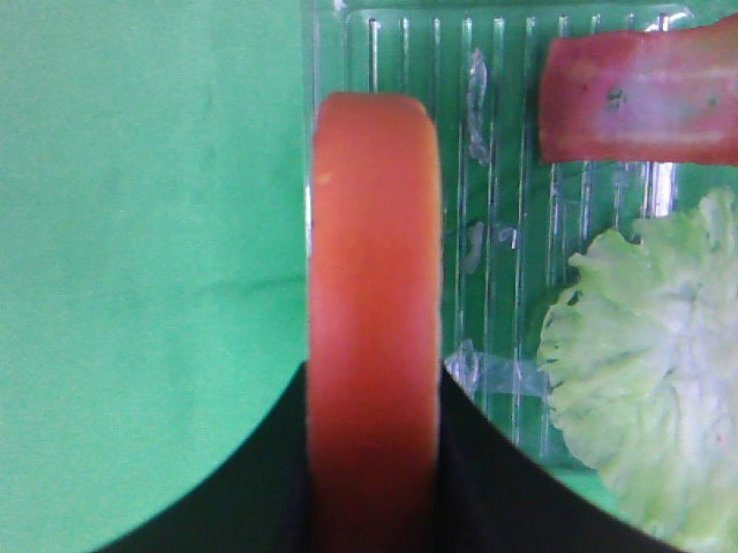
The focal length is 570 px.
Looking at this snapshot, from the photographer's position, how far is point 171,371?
0.741 feet

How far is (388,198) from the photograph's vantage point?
73 mm

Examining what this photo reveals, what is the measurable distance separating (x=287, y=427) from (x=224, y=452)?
15.8 centimetres

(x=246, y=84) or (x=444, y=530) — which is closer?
(x=444, y=530)

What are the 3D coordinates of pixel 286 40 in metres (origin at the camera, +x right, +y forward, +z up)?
(-0.029, 0.204, 0.075)

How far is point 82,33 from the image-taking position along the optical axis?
0.207 metres

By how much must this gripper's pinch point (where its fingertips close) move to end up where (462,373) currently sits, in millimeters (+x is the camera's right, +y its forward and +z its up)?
(37, 97, -15)

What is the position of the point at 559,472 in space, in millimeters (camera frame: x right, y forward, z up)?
(75, 223, -86)

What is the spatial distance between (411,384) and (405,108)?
0.125 feet

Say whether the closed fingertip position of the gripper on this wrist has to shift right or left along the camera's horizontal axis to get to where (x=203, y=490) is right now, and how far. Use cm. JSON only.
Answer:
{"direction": "left", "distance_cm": 2.1}

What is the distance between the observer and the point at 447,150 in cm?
20.6

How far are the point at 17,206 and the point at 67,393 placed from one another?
0.248 ft

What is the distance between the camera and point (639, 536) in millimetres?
61

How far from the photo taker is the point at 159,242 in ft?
0.715

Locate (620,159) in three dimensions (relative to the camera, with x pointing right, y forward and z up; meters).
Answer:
(0.089, 0.202, 0.032)

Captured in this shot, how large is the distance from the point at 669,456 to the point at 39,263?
0.239 meters

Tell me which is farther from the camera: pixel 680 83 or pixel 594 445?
pixel 594 445

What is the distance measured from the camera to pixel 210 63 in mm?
207

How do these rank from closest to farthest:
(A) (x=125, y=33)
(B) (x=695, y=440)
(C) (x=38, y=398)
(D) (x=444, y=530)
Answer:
(D) (x=444, y=530), (B) (x=695, y=440), (A) (x=125, y=33), (C) (x=38, y=398)

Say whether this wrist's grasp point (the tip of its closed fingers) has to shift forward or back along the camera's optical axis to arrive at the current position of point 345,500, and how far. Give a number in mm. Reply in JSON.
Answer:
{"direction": "back", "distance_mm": 45}

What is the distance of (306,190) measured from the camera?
0.697 ft

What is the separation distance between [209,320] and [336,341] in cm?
16.1

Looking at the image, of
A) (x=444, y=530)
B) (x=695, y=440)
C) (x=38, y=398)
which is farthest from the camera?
(x=38, y=398)

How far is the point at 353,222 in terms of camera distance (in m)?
0.072

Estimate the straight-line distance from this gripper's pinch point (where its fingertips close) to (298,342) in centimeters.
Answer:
10.4

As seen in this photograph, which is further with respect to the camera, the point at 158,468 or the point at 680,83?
the point at 158,468

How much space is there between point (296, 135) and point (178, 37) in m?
0.054
